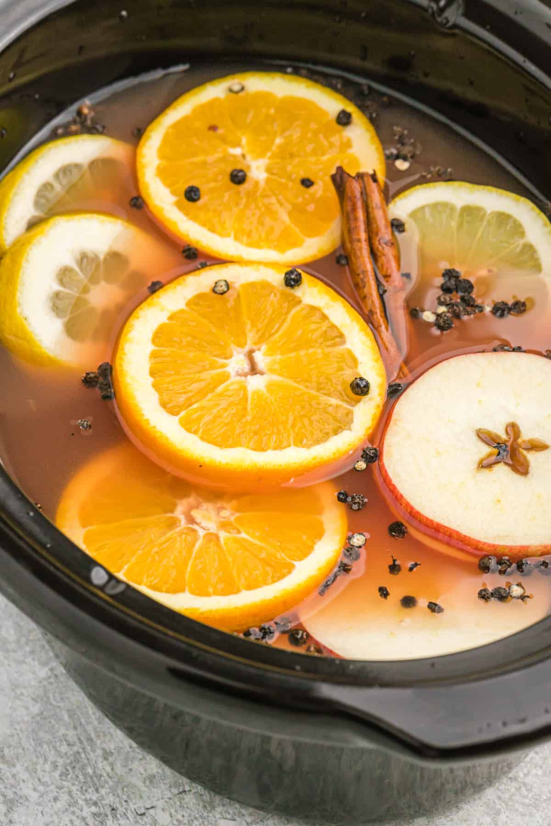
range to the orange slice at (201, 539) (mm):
347
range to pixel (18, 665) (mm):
397
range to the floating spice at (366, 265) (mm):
392
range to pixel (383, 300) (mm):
393
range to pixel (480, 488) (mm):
358
